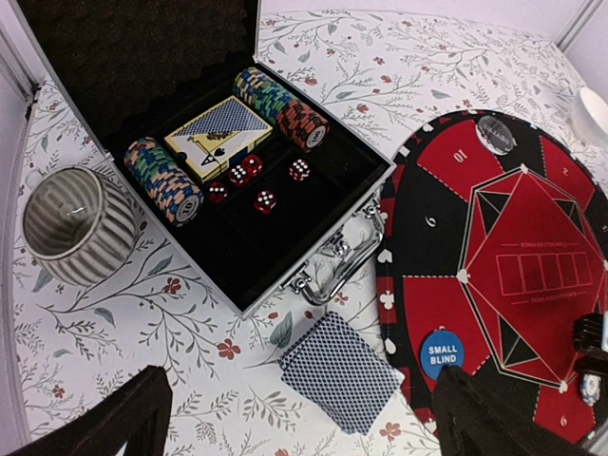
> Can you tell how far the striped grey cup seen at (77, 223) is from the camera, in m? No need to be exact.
Maybe 0.28 m.
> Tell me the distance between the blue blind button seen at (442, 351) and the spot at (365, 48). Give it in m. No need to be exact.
I get 0.41 m.
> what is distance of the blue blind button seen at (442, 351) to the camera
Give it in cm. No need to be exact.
Its depth is about 27 cm.
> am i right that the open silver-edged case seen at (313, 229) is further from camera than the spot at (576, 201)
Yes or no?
no
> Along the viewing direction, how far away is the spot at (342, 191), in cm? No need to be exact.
Around 30 cm.
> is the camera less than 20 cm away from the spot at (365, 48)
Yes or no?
no
